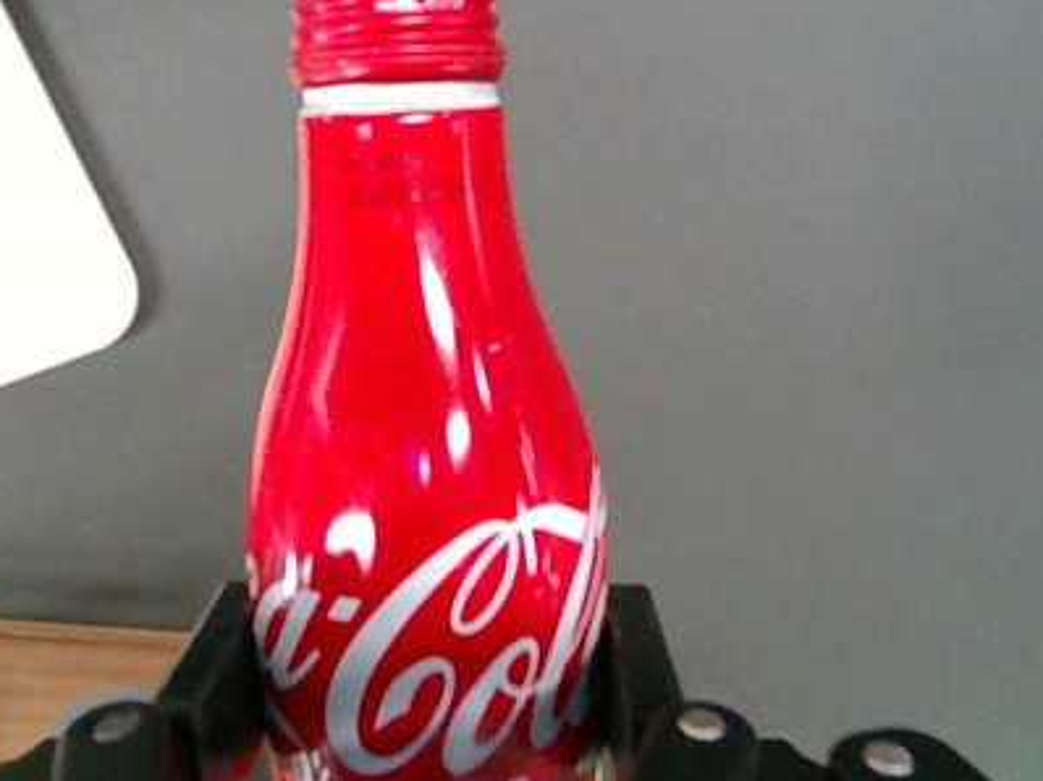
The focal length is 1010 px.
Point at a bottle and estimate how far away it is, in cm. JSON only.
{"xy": [425, 494], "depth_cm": 12.0}
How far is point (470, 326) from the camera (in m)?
0.123
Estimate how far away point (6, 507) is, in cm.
55.3
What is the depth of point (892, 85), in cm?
50.4
